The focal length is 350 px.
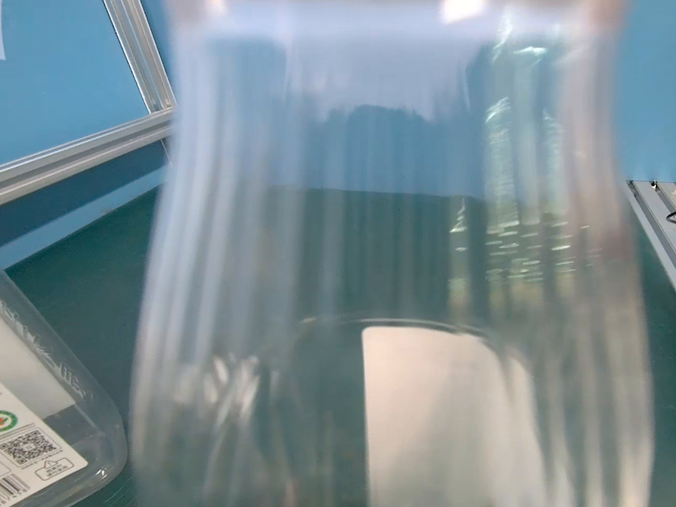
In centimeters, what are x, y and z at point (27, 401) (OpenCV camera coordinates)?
(-12.7, 5.8, 16.7)

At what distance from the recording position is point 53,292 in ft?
1.320

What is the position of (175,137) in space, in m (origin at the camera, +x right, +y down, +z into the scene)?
(-0.249, -0.168, 0.630)

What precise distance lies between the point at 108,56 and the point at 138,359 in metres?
0.450

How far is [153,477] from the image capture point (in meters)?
0.215

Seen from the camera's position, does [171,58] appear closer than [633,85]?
No

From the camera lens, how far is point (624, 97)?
387mm

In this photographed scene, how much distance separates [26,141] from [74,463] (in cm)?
44.0

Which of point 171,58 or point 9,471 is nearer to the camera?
point 9,471

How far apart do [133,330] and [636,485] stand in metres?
0.378

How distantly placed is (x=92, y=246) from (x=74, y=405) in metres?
0.345

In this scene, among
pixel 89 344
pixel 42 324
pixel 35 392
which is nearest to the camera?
pixel 35 392

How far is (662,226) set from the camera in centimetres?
33.3

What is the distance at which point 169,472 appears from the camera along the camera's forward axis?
8.48 inches

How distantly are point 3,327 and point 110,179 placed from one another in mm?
455

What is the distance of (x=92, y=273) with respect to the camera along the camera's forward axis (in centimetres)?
42.5

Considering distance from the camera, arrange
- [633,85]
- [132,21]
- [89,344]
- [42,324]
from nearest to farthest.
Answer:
[42,324] < [89,344] < [633,85] < [132,21]

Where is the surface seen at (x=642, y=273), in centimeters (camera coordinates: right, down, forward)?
(28.5, 1.7, 28.6)

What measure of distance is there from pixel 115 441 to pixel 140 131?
464 millimetres

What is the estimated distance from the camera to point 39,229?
1.638ft

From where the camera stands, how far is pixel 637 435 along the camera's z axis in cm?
17.8

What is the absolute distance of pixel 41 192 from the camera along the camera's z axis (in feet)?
1.620

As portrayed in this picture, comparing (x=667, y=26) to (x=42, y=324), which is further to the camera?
(x=667, y=26)
